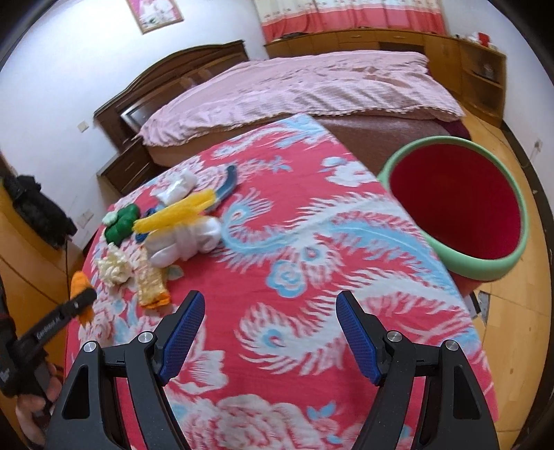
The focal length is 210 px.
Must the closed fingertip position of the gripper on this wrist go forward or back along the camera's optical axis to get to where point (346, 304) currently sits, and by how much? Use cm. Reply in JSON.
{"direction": "back", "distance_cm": 2.8}

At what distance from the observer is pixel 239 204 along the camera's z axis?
0.868ft

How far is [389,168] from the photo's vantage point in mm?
262

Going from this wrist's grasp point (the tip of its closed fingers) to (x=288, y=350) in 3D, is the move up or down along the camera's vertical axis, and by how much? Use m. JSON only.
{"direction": "down", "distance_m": 0.047}

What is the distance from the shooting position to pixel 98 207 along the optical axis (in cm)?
146.2

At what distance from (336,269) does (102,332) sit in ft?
1.029

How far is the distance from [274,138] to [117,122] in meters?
1.904

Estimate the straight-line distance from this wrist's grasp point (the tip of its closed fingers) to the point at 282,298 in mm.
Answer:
44

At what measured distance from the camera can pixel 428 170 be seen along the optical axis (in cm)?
28.4

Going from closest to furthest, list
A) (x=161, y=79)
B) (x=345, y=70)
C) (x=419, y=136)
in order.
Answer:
(x=419, y=136)
(x=345, y=70)
(x=161, y=79)

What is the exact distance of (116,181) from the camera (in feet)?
4.239

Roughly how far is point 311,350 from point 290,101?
2.577ft

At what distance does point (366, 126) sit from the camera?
0.526 m

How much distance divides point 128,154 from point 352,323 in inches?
71.08

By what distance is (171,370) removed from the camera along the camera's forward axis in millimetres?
65

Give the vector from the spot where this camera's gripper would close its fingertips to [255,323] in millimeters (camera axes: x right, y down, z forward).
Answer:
(-15, 33, 35)

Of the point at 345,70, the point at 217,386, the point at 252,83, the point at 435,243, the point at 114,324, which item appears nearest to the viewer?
the point at 217,386

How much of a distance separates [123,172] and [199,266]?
162.9cm

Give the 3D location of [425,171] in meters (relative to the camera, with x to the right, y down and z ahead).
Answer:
(0.264, -0.113, 0.287)

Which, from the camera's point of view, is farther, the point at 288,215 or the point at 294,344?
the point at 288,215

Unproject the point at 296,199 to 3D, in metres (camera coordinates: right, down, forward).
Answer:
(0.027, -0.042, 0.237)

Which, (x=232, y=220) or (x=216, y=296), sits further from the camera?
(x=232, y=220)

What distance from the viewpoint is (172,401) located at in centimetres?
13.4

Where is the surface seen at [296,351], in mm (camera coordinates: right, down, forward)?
(18, 83, 140)

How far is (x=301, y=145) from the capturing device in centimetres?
31.1

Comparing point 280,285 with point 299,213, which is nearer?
point 280,285

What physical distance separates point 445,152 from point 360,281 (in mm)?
298
